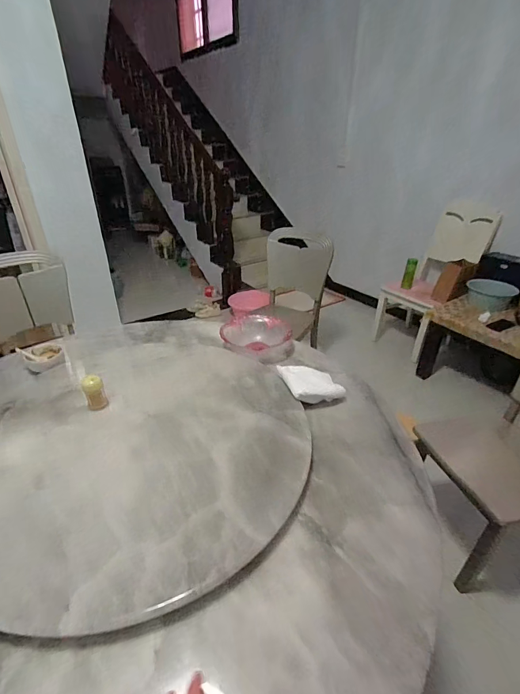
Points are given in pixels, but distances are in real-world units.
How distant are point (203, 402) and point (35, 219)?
1.886 metres

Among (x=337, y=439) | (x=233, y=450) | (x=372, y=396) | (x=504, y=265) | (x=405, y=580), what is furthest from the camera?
(x=504, y=265)

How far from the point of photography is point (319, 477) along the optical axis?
0.719m

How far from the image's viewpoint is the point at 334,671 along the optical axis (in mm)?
448

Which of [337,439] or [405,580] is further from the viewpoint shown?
[337,439]

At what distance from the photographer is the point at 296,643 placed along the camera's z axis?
0.471 metres

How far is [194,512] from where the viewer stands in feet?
1.969

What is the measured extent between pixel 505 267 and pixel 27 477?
252.5 centimetres

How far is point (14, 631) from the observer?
0.455 meters

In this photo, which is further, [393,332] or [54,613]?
[393,332]

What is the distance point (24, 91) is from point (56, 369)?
1660 millimetres

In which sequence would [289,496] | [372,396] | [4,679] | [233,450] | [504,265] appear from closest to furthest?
1. [4,679]
2. [289,496]
3. [233,450]
4. [372,396]
5. [504,265]

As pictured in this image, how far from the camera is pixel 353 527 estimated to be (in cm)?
62.1

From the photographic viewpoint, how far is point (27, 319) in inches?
67.28

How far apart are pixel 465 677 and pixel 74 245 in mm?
2624

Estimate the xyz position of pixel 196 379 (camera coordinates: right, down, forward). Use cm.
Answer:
(-16.6, 8.7, 91.4)

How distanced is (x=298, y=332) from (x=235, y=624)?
1.734 meters

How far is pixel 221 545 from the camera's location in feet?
1.820

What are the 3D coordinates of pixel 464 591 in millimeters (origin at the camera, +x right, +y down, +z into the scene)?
(676, 811, 1172)

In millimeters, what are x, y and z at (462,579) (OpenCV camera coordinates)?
(674, 778, 1183)

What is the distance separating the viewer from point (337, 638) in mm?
476

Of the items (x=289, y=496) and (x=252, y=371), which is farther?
(x=252, y=371)

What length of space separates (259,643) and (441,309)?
2.138 metres
